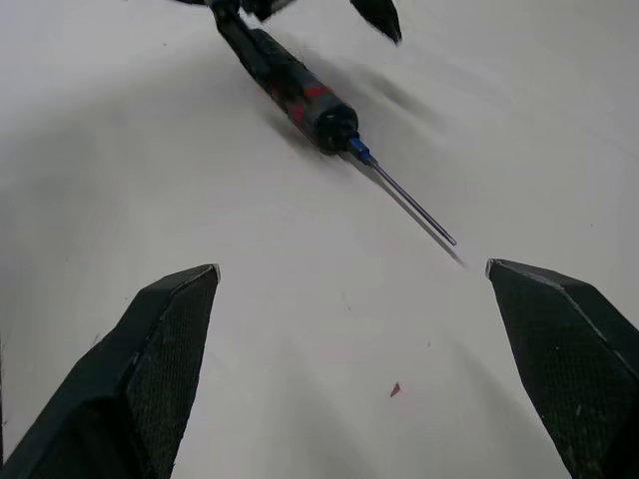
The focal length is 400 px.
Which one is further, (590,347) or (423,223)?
(423,223)

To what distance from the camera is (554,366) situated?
74mm

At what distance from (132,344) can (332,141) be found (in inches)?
8.77

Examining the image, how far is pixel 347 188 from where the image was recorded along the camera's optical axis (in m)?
0.256

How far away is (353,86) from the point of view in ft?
1.059

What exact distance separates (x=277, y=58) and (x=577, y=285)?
0.271 m

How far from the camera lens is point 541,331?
78 millimetres

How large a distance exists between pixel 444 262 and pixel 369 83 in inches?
7.17

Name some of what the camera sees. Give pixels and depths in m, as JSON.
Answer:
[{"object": "screwdriver", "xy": [295, 84], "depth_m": 0.275}]

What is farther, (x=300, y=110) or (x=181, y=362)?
(x=300, y=110)

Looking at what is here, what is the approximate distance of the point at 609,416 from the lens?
6.1cm

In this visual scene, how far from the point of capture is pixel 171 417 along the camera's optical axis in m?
0.070

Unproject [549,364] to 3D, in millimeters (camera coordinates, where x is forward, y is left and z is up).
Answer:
(75, -46, -25)

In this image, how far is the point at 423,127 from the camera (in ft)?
0.939

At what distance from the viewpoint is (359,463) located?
151mm

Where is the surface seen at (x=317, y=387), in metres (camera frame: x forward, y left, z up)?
(0.174, -0.001, -0.067)

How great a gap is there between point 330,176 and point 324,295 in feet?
0.304

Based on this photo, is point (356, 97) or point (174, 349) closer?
point (174, 349)
